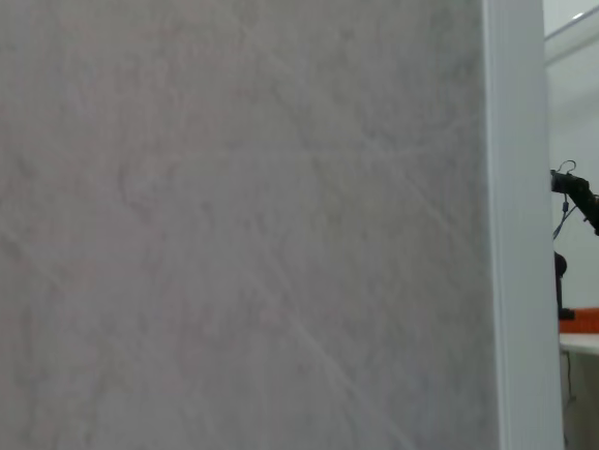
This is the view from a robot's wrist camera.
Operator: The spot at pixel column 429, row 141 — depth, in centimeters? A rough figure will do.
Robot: 55 cm.
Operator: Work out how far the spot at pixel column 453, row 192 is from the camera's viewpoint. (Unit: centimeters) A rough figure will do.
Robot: 55 cm.
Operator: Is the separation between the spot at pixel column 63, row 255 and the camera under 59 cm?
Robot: Yep.
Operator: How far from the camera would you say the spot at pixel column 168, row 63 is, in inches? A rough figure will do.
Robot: 20 in.
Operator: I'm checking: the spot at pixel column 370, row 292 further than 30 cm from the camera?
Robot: Yep.
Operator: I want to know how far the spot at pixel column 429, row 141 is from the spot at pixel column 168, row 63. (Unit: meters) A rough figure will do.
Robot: 0.23 m.
